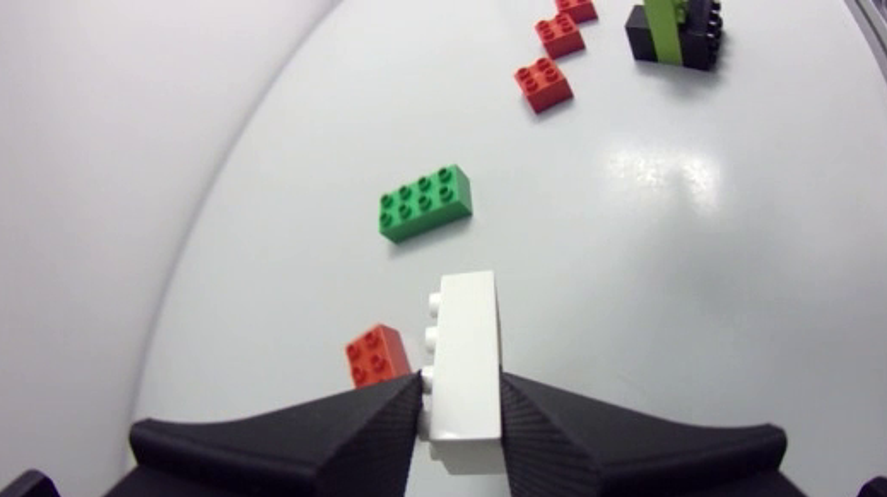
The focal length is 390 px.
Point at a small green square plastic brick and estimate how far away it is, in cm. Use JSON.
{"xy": [429, 202], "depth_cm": 24.4}
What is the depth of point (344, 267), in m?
0.297
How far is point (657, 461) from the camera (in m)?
0.039
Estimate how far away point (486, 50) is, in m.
0.312
